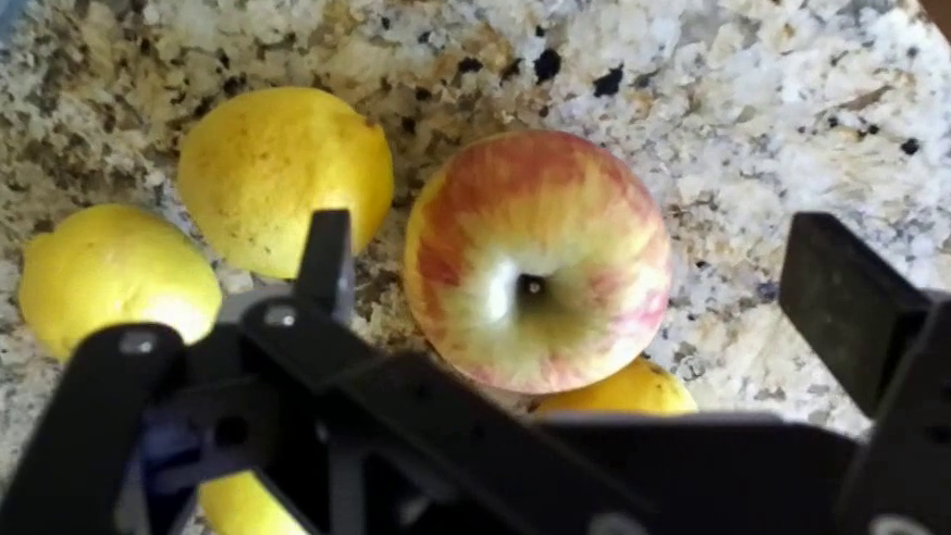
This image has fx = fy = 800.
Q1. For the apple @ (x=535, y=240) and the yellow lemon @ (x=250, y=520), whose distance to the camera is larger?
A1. The yellow lemon

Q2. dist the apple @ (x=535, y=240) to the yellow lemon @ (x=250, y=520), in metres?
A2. 0.148 m

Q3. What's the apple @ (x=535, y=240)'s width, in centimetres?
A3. 7.7 cm

